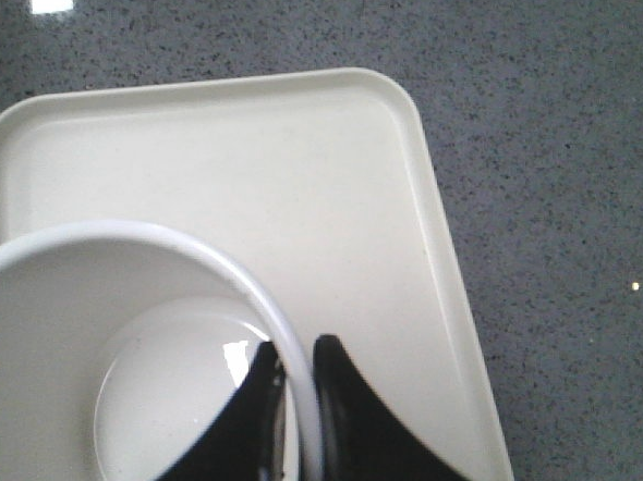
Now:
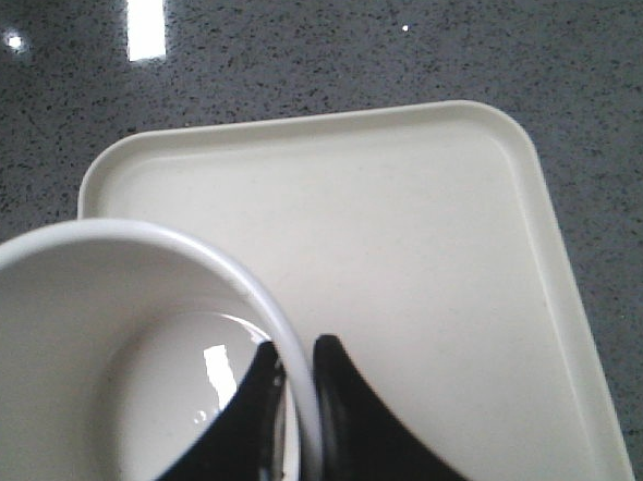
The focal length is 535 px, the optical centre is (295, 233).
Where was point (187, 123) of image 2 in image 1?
[88, 86]
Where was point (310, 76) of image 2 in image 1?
[212, 41]
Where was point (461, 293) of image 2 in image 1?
[354, 246]
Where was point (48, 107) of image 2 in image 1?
out of view
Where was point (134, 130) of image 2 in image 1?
[32, 92]
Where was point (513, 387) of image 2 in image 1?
[398, 327]
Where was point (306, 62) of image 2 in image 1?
[209, 27]
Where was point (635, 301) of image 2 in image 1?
[502, 248]
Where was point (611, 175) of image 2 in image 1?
[485, 137]
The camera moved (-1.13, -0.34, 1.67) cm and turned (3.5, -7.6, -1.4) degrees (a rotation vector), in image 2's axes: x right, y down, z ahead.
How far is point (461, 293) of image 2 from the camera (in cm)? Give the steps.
Match in image 1: (354, 246)
Lens distortion: small
Corrected for the turn = (354, 246) rotated by (-3.5, 7.6, 1.4) degrees = (427, 282)
Disparity in x = 427 - 461 = -34 px
Pixels from centre = 427 - 295 = 132 px
Depth = (focal length * move right - pixels from centre * move ahead) / disparity = (535 * (-1.13) - 132 * 1.67) / (-34) = (-604.55 - 220.44) / (-34) = -824.99 / (-34) = 24.3 cm
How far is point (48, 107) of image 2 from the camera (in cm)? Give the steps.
Match in image 1: out of view, so can't triangulate
Estimated depth: about 29.3 cm
